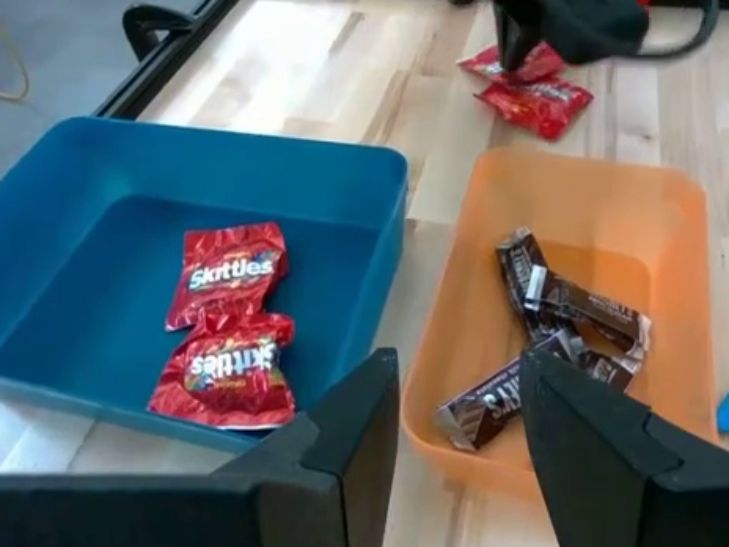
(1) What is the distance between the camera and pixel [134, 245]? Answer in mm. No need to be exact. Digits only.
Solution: 384
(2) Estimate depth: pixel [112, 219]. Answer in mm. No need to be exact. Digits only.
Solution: 402
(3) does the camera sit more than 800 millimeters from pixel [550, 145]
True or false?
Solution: false
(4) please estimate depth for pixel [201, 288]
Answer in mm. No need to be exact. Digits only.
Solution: 335
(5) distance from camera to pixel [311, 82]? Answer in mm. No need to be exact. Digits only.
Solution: 481
